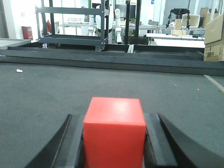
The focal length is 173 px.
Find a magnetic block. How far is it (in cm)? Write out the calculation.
Position in the image: (115, 133)
Opposite edges: (83, 132), (145, 132)
Span in pixels = 145 − 83 = 62 px
Real span ≈ 3.1 cm
Depth = focal length × real span ÷ span in pixels = 173 × 3.1 ÷ 62 = 8.7 cm
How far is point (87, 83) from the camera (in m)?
0.796
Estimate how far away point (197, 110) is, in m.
0.596
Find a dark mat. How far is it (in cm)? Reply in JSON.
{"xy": [53, 94], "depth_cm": 67.9}
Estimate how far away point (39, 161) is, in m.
0.070
